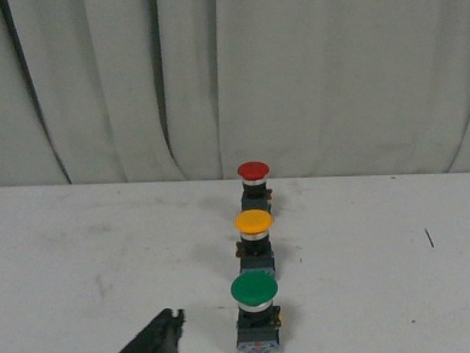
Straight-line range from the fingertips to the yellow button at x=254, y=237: 0.377 m.
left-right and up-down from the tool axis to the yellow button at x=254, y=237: Left 0.040 m / down 0.197 m.
